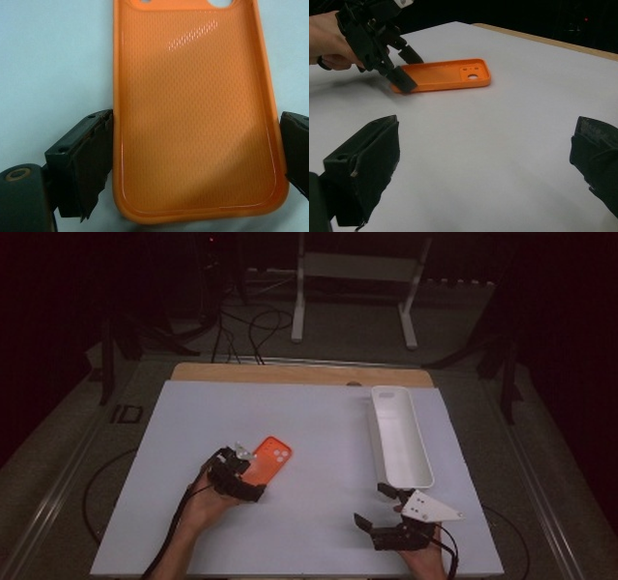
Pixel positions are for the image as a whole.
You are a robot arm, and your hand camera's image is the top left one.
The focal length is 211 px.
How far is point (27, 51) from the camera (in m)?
0.121
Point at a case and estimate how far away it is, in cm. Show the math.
Position in the image: (194, 97)
Opposite edges: (114, 112), (276, 112)
Size in the image = 276 - 114 = 162 px
True size ≈ 7.2 cm
Distance from the camera = focal length * true size / size in the image = 211 * 7.2 / 162 = 9.4 cm
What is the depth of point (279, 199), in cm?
8.6
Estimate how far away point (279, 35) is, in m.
0.122
